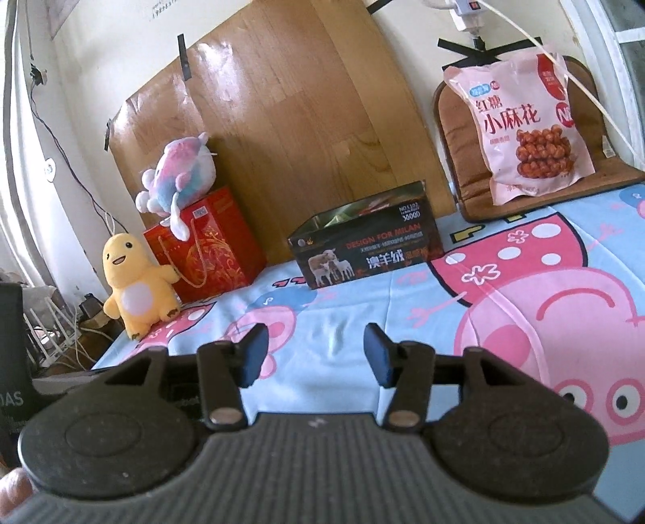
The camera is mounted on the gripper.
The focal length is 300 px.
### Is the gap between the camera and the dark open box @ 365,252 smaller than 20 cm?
no

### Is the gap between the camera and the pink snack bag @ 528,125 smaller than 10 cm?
no

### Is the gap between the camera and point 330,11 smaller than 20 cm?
no

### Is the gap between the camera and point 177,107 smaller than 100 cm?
yes

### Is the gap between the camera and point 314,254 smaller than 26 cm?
no

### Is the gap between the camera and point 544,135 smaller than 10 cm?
no

